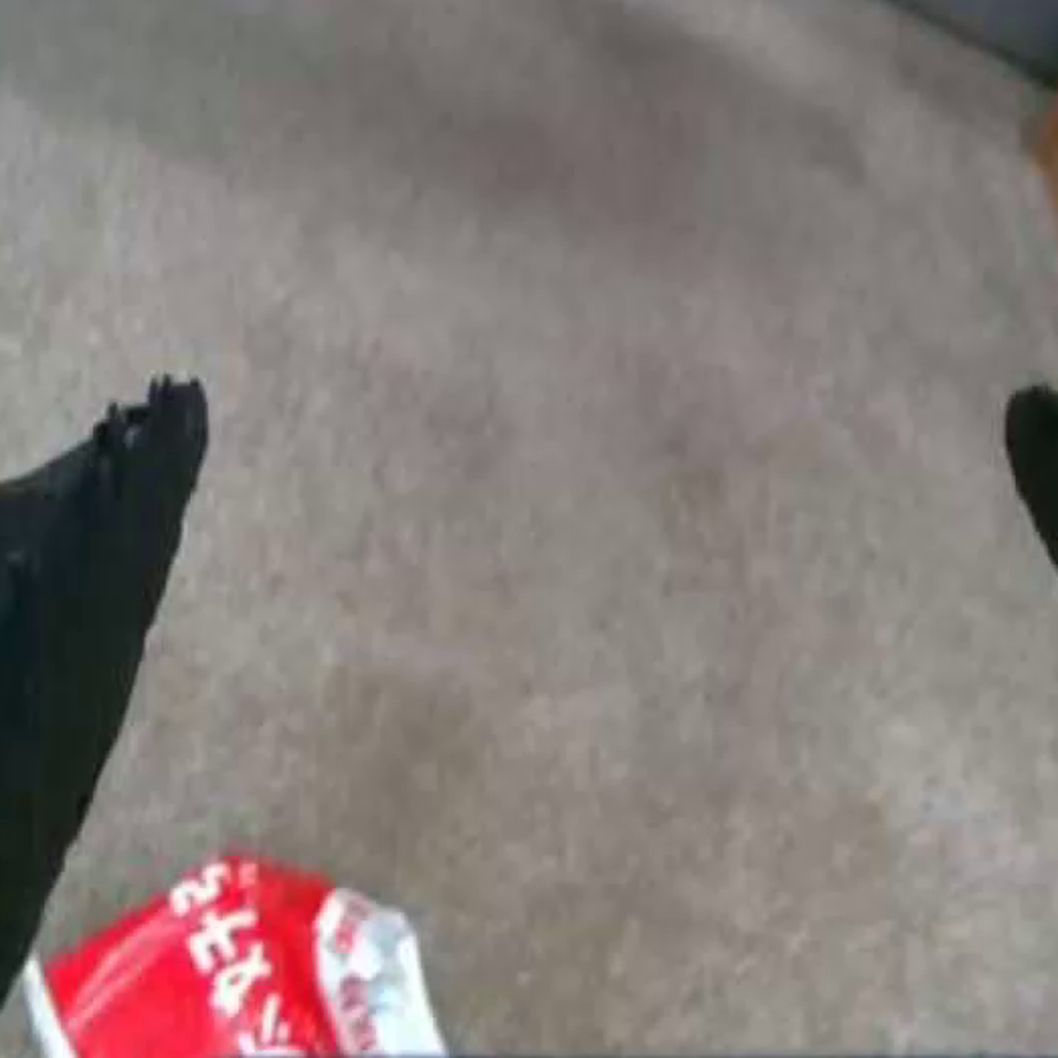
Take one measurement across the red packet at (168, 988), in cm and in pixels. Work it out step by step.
Actual size ≈ 10.5 cm
Edges: (33, 1016), (416, 939)
Apparent size = √((416 − 33)² + (1016 − 939)²) = 391 px
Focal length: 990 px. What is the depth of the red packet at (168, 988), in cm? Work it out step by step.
Depth = focal length × actual size ÷ apparent size = 990 × 10.5 ÷ 391 = 26.6 cm
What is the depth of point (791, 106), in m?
0.653
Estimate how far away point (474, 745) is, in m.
0.362
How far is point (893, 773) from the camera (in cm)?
44.3
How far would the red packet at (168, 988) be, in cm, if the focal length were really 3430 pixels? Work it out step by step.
Depth = focal length × actual size ÷ apparent size = 3430 × 10.5 ÷ 391 = 92.1 cm
